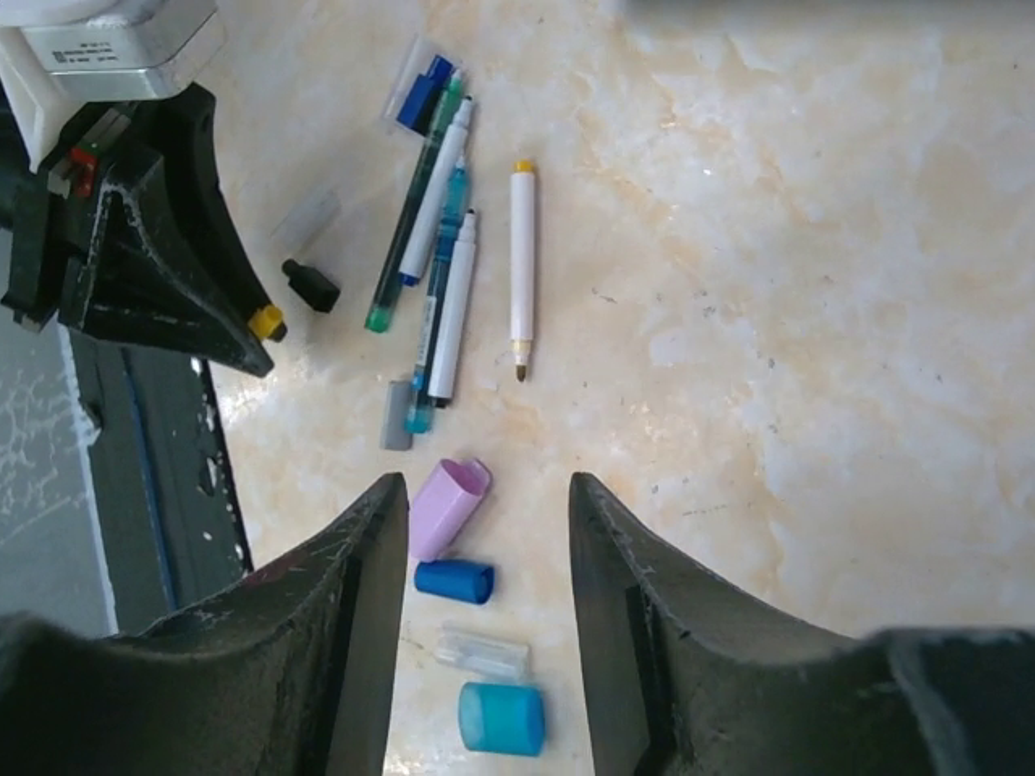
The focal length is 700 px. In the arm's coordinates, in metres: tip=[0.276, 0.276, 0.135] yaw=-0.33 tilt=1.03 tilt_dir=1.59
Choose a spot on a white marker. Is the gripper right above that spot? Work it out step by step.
White marker: at (463, 259)
Going straight down, the gripper lands at: (660, 471)
Offset right in the picture ≈ -0.082 m
Offset up in the picture ≈ 0.087 m
Picture right, in the arm's axes = (cos(yaw), sin(yaw)) = (cos(-0.33), sin(-0.33)) = (0.946, -0.324)
Picture up, in the arm's axes = (-sin(yaw), cos(yaw)) = (0.324, 0.946)
Move = offset right × picture right + offset up × picture up = -0.082 × (0.946, -0.324) + 0.087 × (0.324, 0.946) = (-0.049, 0.109) m
Target = tip + move = (0.276, 0.276) + (-0.049, 0.109) = (0.227, 0.385) m
Distance to move = √((-0.049)² + 0.109²) = 0.120 m
Lined up (within 0.02 m)? 0.120 ≥ 0.02, so no
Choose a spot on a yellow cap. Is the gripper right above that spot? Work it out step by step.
Yellow cap: at (267, 319)
Going straight down, the gripper lands at: (660, 471)
Offset right in the picture ≈ -0.178 m
Offset up in the picture ≈ 0.067 m
Picture right, in the arm's axes = (cos(yaw), sin(yaw)) = (cos(-0.33), sin(-0.33)) = (0.946, -0.324)
Picture up, in the arm's axes = (-sin(yaw), cos(yaw)) = (0.324, 0.946)
Move = offset right × picture right + offset up × picture up = -0.178 × (0.946, -0.324) + 0.067 × (0.324, 0.946) = (-0.147, 0.121) m
Target = tip + move = (0.276, 0.276) + (-0.147, 0.121) = (0.129, 0.397) m
Distance to move = √((-0.147)² + 0.121²) = 0.190 m
Lined up (within 0.02 m)? 0.190 ≥ 0.02, so no
